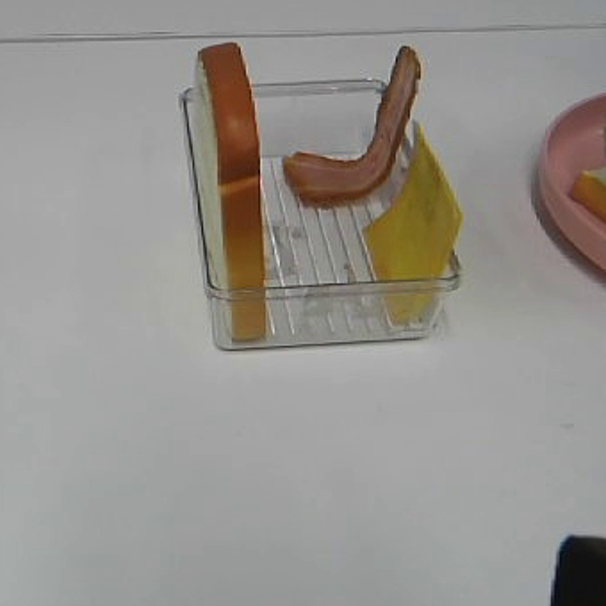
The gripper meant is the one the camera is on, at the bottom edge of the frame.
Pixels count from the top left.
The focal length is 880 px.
Along the approach direction, how far must the gripper still advance to reach the yellow cheese slice? Roughly is fine. roughly 39 cm
How far do I shift left or right to line up with the yellow cheese slice? Roughly is fine. right: 13 cm
